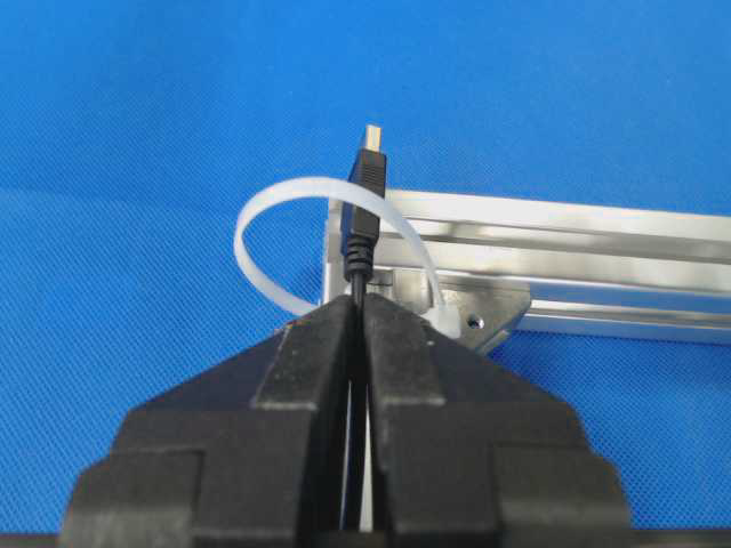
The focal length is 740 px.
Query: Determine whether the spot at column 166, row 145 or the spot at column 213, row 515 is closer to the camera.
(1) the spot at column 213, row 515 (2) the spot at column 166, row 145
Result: 1
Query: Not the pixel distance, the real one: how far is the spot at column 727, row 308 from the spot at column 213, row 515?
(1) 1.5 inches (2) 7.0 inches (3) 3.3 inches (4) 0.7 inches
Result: 2
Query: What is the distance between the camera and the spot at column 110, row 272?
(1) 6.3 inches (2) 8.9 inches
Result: 2
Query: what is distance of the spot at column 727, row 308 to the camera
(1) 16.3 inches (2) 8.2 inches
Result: 2
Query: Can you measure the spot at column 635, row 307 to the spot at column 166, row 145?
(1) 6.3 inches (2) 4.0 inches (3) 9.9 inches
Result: 1
